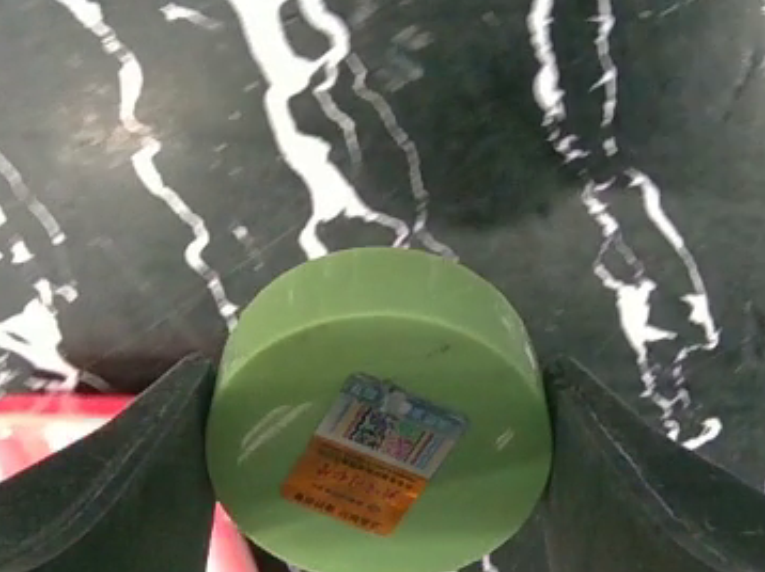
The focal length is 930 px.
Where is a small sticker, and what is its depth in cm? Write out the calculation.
Pixel: (387, 434)
Edges: (321, 425), (423, 488)
Size in pixels = sqrt((423 - 321)**2 + (488 - 425)**2) = 120 px
Physical size ~ 1.7 cm
Distance = focal length * physical size / size in pixels = 930 * 1.7 / 120 = 13.2 cm
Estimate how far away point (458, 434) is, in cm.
12.8
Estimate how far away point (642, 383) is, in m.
0.204
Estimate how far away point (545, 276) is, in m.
0.196
